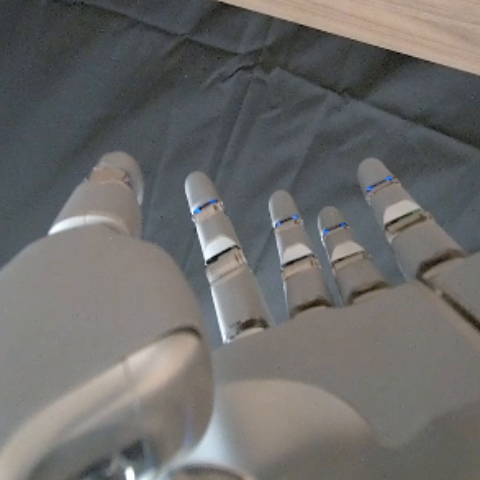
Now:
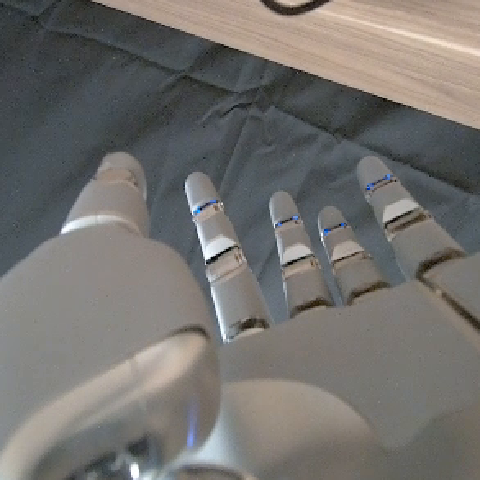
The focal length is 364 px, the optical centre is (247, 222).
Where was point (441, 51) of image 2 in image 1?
out of view
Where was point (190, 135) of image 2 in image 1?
[194, 101]
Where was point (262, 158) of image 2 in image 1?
[268, 122]
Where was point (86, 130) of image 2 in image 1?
[90, 100]
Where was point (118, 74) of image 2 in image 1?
[120, 41]
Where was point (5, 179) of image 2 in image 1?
[14, 154]
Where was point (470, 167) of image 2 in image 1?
out of view
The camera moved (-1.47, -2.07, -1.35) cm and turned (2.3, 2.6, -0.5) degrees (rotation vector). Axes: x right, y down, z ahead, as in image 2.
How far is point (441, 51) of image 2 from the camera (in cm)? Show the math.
In image 1: out of view, so can't triangulate
Estimated depth ~ 25.9 cm
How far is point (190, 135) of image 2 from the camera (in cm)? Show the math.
In image 1: (194, 101)
Lens distortion: small, but non-square pixels can throw off triangulation
Estimated depth ~ 53.8 cm
